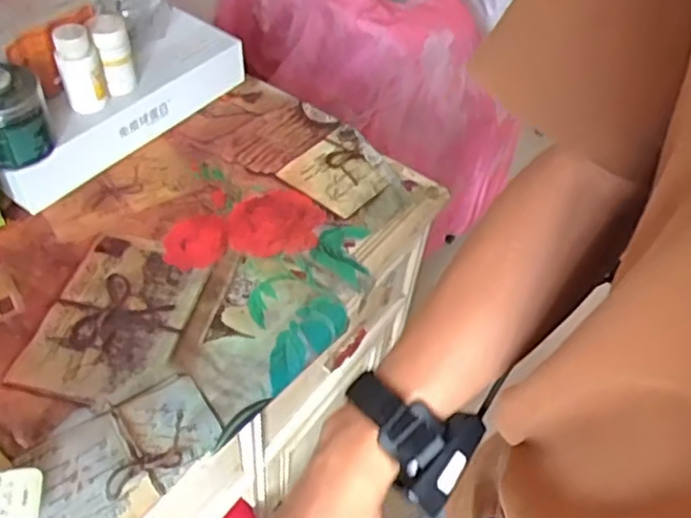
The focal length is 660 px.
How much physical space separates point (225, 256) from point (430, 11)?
0.77m

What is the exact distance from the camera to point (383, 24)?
3.870 ft

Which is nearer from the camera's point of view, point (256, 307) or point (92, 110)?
point (256, 307)

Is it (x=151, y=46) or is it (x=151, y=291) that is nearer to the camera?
(x=151, y=291)

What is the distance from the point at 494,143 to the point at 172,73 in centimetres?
78.6

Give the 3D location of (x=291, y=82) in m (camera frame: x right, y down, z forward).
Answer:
(-0.098, -0.319, 1.204)

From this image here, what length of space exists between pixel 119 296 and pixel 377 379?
0.36m

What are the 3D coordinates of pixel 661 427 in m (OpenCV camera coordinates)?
(0.118, 0.063, 0.243)

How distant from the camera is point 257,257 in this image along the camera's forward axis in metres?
0.71

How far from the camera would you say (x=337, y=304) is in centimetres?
68.5

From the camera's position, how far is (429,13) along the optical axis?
4.076ft

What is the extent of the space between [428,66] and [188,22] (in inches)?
18.76

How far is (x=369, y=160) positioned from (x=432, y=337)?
18.38 inches

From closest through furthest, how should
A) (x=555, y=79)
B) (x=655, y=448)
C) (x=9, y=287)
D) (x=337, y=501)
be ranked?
1. (x=655, y=448)
2. (x=555, y=79)
3. (x=337, y=501)
4. (x=9, y=287)

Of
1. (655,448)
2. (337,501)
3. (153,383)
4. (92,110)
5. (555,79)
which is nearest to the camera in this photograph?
(655,448)

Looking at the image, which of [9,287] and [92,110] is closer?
[9,287]

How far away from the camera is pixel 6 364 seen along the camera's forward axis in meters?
0.60

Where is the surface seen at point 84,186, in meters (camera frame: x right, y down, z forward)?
(-0.300, -0.082, 0.758)

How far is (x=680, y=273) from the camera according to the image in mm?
205

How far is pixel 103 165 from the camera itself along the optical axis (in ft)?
2.54

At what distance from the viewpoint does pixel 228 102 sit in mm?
881

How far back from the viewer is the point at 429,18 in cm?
123.2
